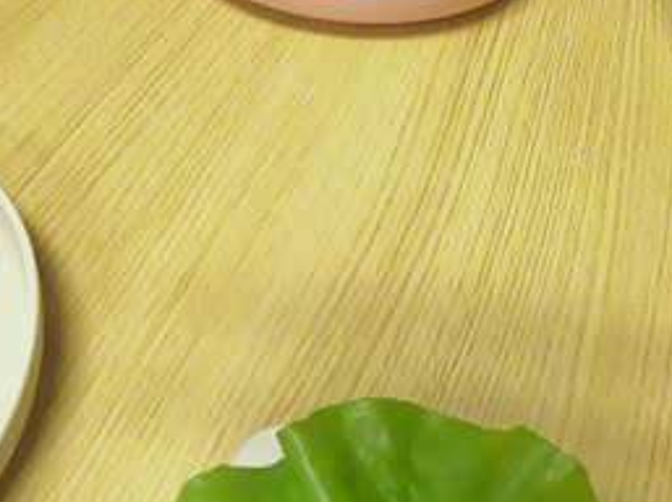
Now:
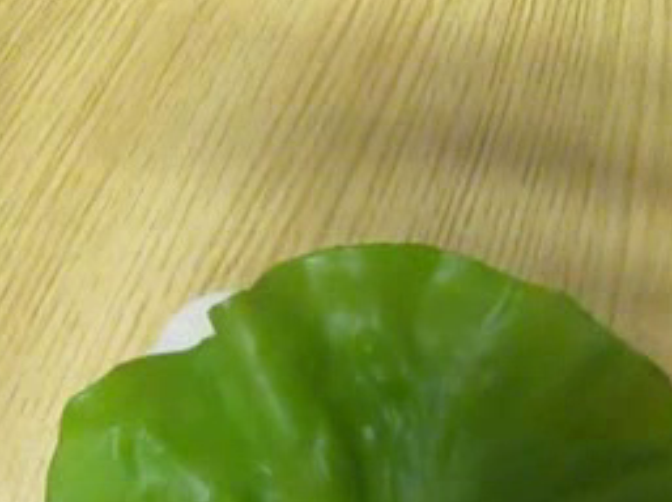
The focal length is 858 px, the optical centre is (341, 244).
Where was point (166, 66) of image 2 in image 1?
[238, 259]
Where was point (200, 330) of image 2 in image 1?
[270, 452]
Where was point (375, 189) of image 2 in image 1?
[389, 361]
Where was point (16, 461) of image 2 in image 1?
out of view
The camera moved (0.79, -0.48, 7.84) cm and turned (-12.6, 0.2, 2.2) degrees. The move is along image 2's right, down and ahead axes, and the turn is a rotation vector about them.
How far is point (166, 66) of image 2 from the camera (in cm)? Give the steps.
Same point in image 1: (238, 259)
Lens distortion: too large to triangulate
Depth ~ 21.8 cm
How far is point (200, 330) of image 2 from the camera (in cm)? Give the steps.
Same point in image 1: (270, 452)
Lens distortion: too large to triangulate
Depth ~ 17.3 cm
